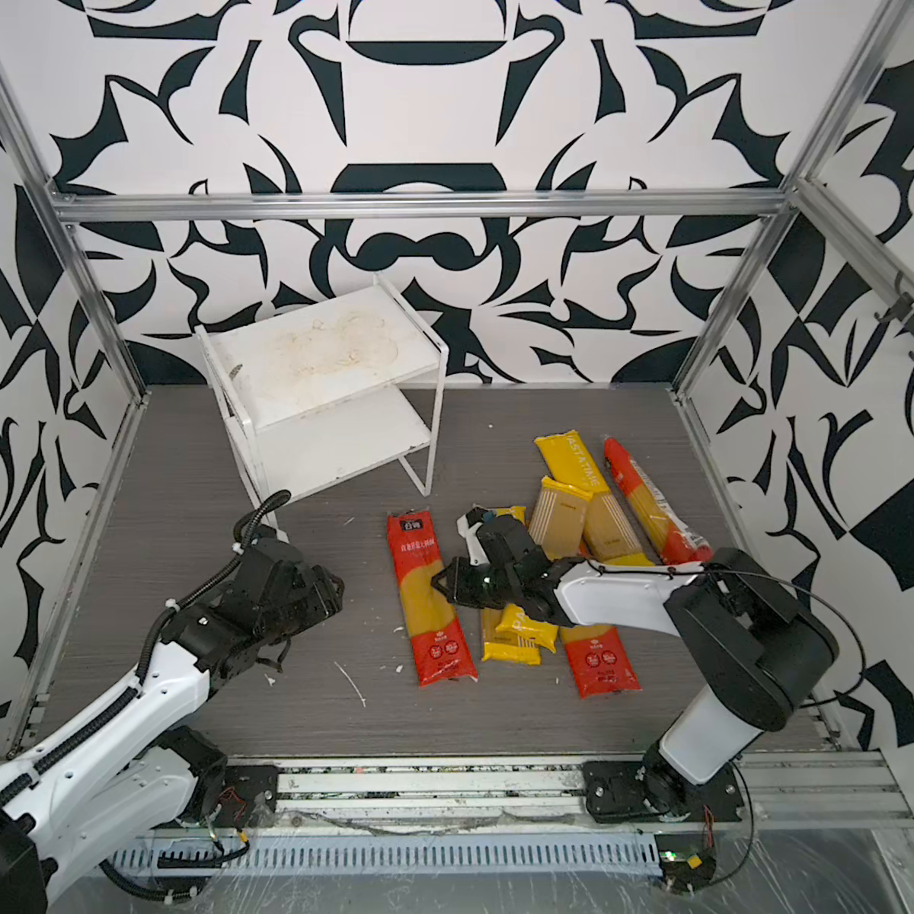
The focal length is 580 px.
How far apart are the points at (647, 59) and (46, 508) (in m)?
1.150
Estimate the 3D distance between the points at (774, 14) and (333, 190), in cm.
65.5
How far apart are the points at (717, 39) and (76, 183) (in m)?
0.980
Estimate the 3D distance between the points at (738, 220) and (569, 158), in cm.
33.4
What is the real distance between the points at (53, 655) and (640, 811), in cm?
87.3
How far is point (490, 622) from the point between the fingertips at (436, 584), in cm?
10.3
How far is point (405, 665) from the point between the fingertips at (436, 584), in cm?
13.6
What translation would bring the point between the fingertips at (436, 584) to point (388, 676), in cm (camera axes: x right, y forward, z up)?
-7.8, -7.2, -12.0
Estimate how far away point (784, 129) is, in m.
0.893
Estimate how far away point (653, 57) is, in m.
0.812
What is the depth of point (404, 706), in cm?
83.7
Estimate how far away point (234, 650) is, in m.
0.580
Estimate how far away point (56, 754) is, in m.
0.449
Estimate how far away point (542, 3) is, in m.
0.762
